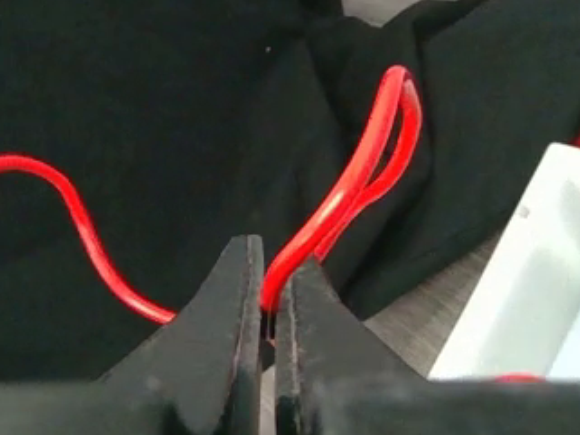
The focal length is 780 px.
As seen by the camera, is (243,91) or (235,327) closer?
(235,327)

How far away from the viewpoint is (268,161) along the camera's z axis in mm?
435

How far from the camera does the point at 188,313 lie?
4.12 inches

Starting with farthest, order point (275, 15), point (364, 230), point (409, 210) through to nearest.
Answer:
point (275, 15), point (409, 210), point (364, 230)

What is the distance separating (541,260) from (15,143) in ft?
0.769

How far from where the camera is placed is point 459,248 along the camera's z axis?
1.368 ft

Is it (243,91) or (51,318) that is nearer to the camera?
(51,318)

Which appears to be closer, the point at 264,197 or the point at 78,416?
the point at 78,416

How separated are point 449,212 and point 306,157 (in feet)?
0.273

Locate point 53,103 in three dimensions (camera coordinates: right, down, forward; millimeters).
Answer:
(-102, -49, 334)

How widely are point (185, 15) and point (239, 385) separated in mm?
360

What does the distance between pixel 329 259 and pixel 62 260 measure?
0.131 m

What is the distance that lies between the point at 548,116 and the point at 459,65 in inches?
2.58

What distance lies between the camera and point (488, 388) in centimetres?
3.5

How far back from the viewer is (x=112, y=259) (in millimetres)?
349

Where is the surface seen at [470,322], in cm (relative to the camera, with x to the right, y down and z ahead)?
(7.8, 4.5, 34.1)

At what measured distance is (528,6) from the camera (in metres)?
0.457

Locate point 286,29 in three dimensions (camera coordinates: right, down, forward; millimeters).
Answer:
(-2, -124, 509)

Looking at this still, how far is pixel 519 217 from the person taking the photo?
0.347 m

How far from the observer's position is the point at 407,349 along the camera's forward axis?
444mm

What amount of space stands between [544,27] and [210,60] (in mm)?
192

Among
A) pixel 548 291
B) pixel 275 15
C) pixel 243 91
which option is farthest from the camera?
pixel 275 15

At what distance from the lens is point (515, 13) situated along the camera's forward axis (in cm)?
45.8
